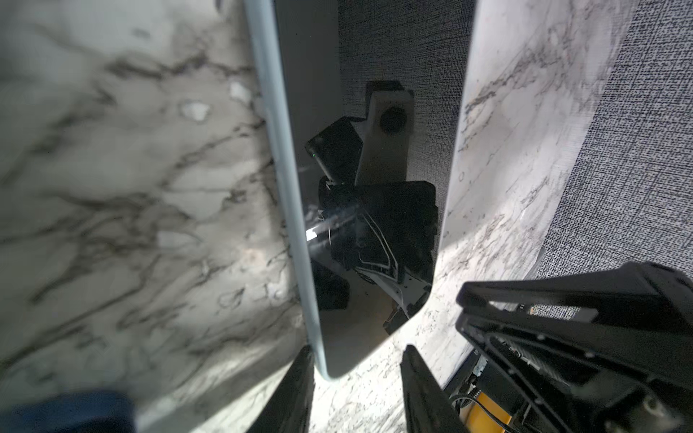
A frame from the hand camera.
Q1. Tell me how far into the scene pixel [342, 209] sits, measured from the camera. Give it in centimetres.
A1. 7.5 centimetres from the camera.

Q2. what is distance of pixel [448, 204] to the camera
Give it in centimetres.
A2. Approximately 14.2 centimetres.

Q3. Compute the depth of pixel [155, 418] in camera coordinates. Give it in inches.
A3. 2.6 inches, roughly.

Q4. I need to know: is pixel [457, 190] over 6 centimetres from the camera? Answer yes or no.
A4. yes

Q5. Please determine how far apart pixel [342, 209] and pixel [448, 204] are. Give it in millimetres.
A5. 89 millimetres

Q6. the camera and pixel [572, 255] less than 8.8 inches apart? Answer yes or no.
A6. no

